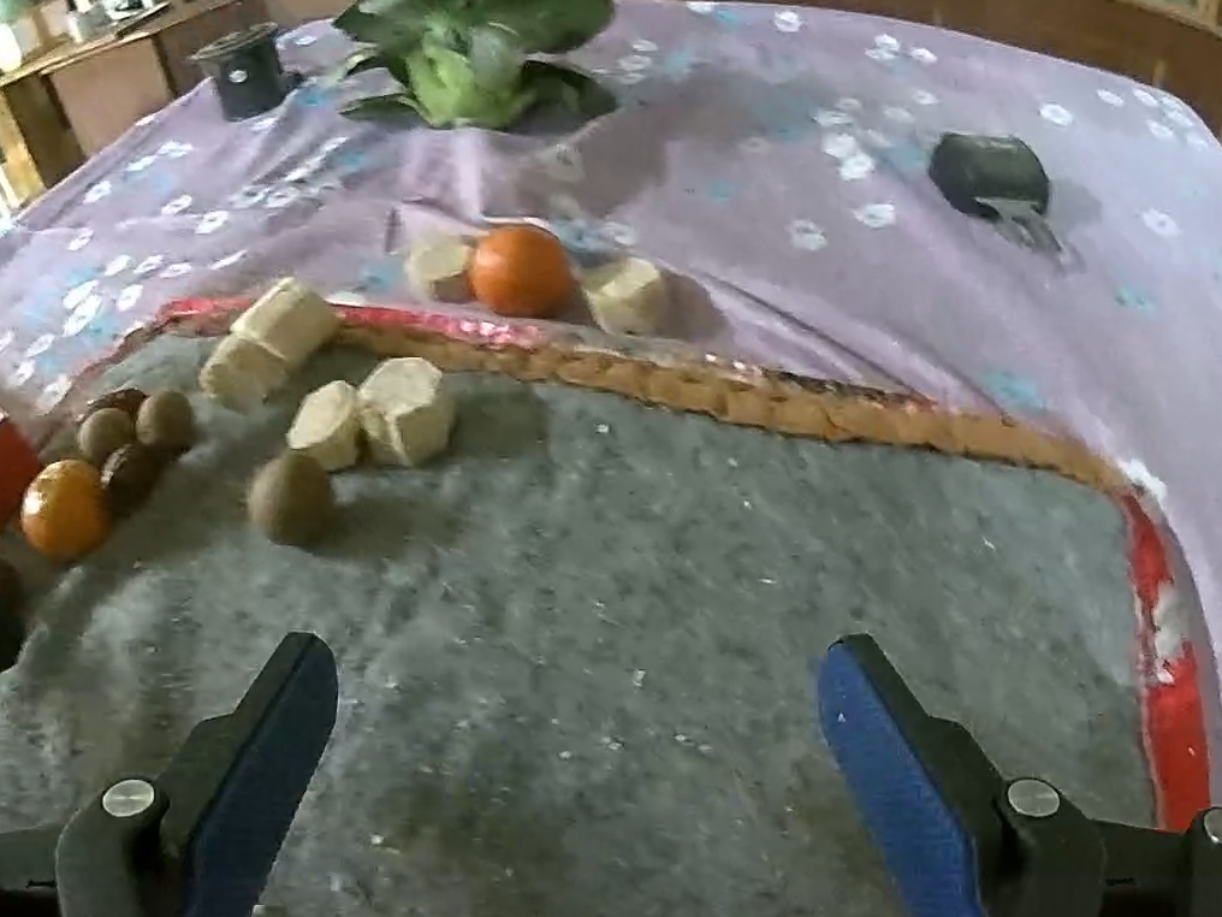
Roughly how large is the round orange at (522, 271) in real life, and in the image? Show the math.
Physical size ≈ 3.6 cm
Opposite edges: (468, 271), (571, 271)
Size in pixels = 571 - 468 = 103 px
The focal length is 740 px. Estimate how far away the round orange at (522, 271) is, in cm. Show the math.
Depth = focal length · physical size / size in pixels = 740 · 3.6 / 103 = 25.9 cm
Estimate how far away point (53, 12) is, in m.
1.37
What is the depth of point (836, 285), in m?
0.26
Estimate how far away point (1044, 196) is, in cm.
27.0
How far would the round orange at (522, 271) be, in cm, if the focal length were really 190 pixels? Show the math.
Depth = focal length · physical size / size in pixels = 190 · 3.6 / 103 = 6.6 cm
